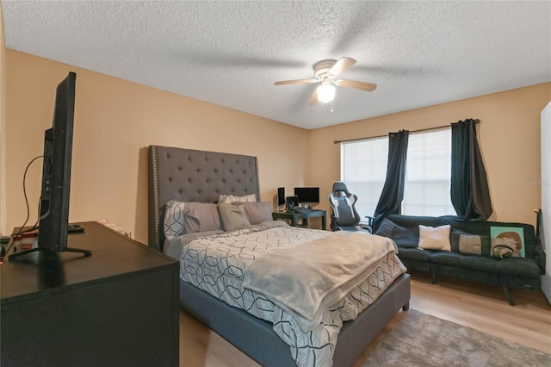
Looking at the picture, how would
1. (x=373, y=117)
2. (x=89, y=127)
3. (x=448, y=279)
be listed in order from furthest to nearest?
(x=373, y=117) > (x=448, y=279) > (x=89, y=127)

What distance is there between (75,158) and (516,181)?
202 inches

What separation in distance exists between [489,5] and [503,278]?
8.62 ft

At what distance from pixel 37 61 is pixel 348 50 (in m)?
2.89

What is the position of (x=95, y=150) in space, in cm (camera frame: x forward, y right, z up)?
(266, -193, 35)

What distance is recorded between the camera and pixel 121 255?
1041 millimetres

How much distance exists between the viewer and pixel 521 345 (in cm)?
195

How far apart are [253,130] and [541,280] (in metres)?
4.21

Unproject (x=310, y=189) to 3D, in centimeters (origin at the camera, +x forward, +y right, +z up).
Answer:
(490, 69, -11)

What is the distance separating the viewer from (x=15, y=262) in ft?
3.09

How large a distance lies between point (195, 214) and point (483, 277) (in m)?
3.32

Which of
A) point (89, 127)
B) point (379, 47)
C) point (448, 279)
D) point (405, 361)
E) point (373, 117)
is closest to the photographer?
point (405, 361)

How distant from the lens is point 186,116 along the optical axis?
3418 mm

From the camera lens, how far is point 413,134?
13.0 ft

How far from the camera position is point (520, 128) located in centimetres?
310

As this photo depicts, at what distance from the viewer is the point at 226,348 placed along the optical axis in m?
1.93

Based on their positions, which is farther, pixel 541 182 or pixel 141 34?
pixel 541 182

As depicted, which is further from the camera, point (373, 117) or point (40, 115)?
point (373, 117)

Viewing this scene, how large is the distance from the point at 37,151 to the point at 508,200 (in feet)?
17.5

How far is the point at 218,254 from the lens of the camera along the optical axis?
2.10 metres

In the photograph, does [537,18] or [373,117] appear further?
[373,117]

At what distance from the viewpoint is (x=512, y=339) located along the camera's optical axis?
2021 millimetres

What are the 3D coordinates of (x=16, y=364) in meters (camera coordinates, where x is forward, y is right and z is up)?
(0.62, -0.65, -0.45)
